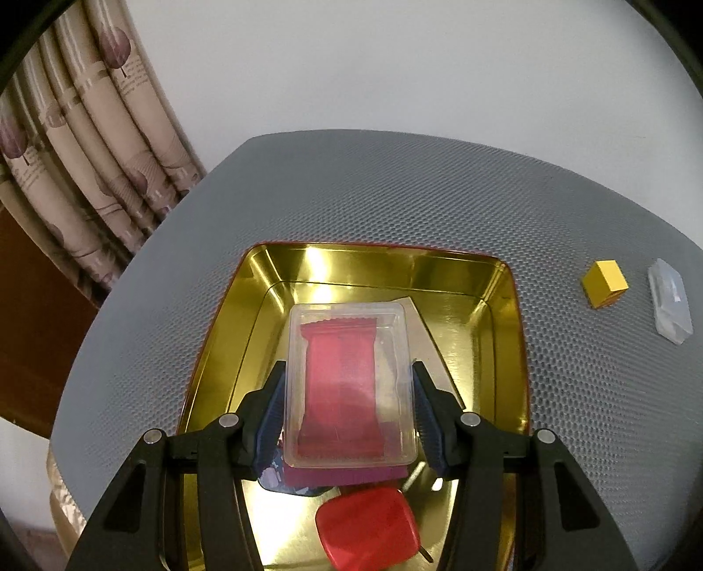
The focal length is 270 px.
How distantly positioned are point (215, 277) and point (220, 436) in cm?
21.7

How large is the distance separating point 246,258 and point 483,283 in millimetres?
167

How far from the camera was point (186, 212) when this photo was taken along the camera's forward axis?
34.2 centimetres

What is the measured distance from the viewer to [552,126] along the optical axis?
0.222m

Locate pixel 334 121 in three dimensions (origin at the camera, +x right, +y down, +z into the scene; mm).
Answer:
(-28, -298, 382)

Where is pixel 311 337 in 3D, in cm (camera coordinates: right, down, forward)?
(-1.8, 1.8, 12.7)

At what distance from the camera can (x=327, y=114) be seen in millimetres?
374

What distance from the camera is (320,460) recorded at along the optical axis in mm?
96

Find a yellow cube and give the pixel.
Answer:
[604,283]

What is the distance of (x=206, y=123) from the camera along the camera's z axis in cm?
47.0

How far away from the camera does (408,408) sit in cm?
10.7

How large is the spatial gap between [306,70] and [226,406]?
0.459 meters

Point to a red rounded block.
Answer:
(369, 534)

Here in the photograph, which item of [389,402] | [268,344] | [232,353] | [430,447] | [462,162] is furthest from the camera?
[462,162]

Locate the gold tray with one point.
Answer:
[505, 352]

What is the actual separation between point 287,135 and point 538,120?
41.5 centimetres

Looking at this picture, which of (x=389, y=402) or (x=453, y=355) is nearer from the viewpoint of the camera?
(x=389, y=402)

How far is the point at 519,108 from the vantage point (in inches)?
9.12

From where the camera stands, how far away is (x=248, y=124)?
44.3 centimetres

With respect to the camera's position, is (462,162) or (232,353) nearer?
(232,353)
